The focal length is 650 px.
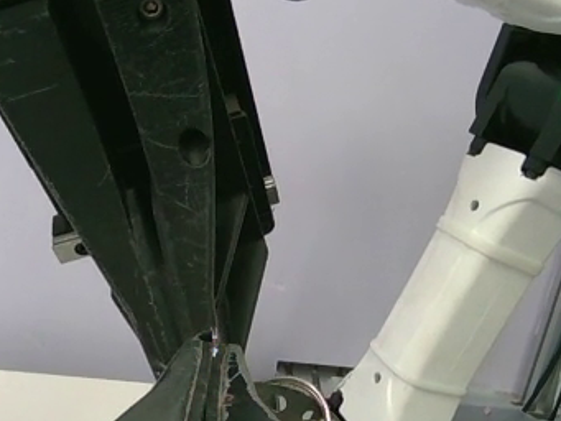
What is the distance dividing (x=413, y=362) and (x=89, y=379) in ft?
1.375

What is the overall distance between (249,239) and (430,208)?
20.39 inches

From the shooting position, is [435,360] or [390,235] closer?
[435,360]

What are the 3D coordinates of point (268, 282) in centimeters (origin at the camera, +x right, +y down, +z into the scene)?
(-1.3, 8.0, 71.8)

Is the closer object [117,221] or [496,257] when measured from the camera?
[117,221]

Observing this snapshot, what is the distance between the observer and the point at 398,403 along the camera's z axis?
0.385m

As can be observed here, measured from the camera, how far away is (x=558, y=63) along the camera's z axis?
1.205ft

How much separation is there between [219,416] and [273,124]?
1.907ft

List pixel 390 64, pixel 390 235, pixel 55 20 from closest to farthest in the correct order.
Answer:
pixel 55 20, pixel 390 64, pixel 390 235

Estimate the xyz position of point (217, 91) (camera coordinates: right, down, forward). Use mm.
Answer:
(-17, -32, 177)

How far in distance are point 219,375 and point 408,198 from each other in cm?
60.1

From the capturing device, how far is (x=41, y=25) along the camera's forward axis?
0.497 ft

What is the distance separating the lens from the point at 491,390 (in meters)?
0.754

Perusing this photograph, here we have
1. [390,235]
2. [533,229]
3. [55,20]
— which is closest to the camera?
[55,20]

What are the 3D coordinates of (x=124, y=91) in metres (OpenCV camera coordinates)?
(-0.041, -0.031, 0.170)

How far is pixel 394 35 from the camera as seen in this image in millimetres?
647

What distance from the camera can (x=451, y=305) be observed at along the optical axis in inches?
15.00

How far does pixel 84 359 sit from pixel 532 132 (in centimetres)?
55.9

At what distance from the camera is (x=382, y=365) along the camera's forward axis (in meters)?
0.404

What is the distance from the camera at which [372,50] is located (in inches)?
25.59

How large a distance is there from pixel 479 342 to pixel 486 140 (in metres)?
0.120

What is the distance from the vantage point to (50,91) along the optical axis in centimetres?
15.7

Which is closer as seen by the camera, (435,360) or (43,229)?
(435,360)
